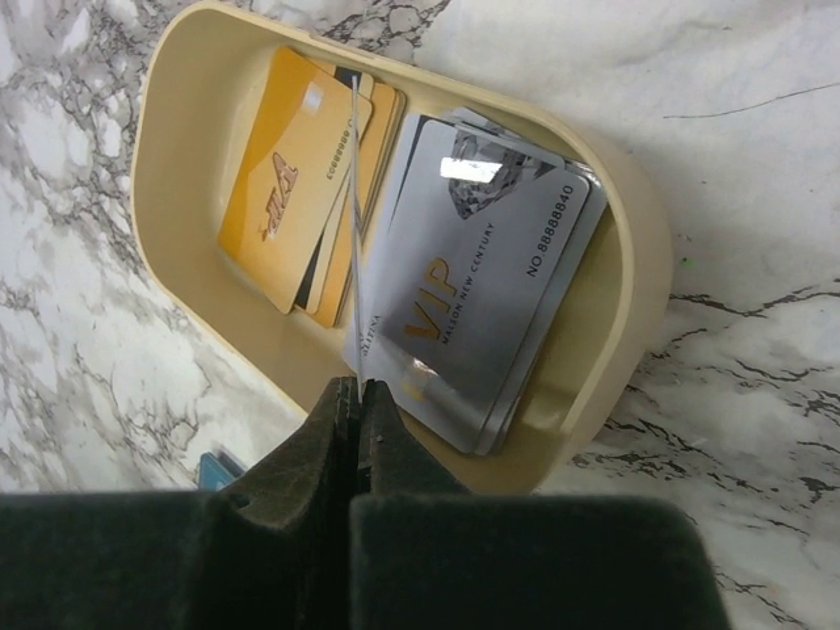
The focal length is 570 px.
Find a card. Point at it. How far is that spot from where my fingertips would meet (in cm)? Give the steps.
Where the fingertips would meet: pixel (364, 390), depth ≈ 14.9 cm
Card: pixel (297, 156), depth ≈ 20.6 cm
Forward = object depth − fingertip depth = 20.6 − 14.9 = 5.7 cm
Right of the fingertips ≈ -2.6 cm
Down from the fingertips ≈ -7.7 cm
Straight-line distance = √(forward² + right² + down²) = √(5.7² + (-2.6)² + (-7.7)²) = 9.9 cm
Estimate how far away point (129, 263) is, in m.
0.319
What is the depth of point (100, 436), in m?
0.370
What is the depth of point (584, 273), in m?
0.147
